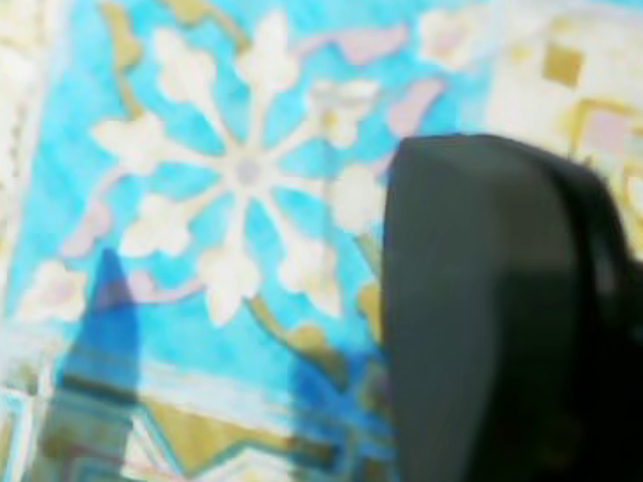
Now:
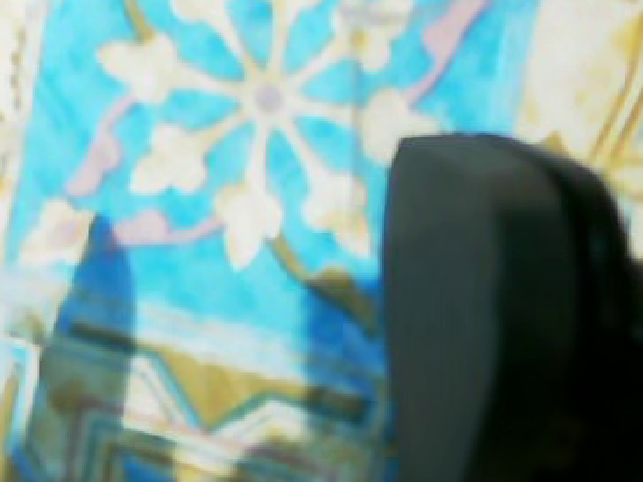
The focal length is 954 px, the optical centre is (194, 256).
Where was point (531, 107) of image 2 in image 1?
hidden
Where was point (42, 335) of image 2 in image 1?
[36, 387]
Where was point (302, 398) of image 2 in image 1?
[277, 446]
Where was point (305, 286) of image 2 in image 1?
[280, 342]
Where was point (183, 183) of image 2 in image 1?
[168, 247]
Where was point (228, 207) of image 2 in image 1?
[209, 269]
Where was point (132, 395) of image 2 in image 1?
[118, 443]
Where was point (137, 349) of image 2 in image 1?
[123, 400]
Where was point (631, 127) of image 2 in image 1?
hidden
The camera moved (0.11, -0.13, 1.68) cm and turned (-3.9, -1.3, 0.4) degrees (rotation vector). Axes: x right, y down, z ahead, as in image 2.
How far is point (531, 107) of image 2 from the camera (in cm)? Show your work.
In image 1: hidden, so can't triangulate
Estimated depth ~ 17.7 cm
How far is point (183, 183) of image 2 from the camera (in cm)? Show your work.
In image 1: (168, 247)
Lens distortion: small
With the camera's turn undone = (168, 247) rotated by (3.9, 1.3, -0.4) degrees = (189, 182)
Shift in x = 189 - 183 = 6 px, too small to triangulate
Estimated depth ~ 18.8 cm
